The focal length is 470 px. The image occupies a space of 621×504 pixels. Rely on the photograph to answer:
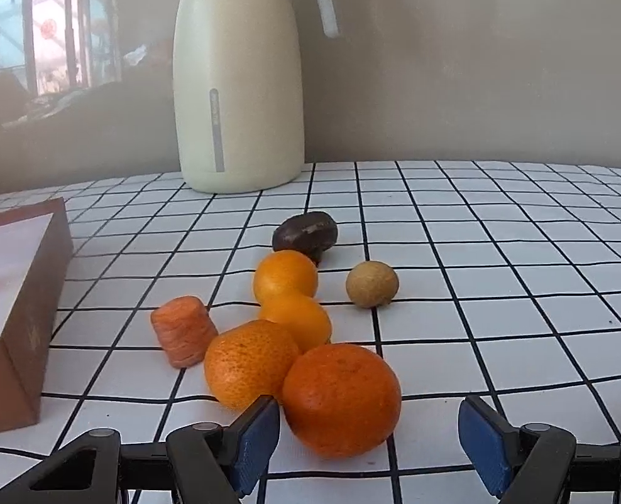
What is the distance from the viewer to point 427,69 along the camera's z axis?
511 mm

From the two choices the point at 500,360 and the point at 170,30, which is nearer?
the point at 500,360

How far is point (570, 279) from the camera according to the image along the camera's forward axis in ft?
0.859

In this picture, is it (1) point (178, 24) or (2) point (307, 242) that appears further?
(1) point (178, 24)

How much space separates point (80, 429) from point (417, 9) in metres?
0.520

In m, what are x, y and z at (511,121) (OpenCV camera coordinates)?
(0.241, -0.165, 0.525)

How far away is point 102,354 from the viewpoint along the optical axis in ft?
0.735

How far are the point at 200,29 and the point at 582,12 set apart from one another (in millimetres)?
446

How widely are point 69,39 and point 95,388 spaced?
1.708ft

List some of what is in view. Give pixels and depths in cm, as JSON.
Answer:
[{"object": "checked cloth", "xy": [559, 261], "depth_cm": 28.6}, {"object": "box", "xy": [24, 324], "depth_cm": 19.2}, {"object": "dark fruit", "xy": [305, 236], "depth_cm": 28.4}, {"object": "jug", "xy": [239, 73], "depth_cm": 40.1}]

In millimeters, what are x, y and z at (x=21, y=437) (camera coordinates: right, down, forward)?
(-132, 77, 168)

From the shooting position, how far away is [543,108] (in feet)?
1.685

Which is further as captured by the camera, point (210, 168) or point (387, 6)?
point (387, 6)

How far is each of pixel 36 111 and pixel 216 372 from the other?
1.898ft

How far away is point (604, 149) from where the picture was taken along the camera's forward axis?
523 mm

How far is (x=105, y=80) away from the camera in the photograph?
53.9 centimetres

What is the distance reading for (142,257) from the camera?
33.2 cm

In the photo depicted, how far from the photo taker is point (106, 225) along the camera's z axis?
0.398 m
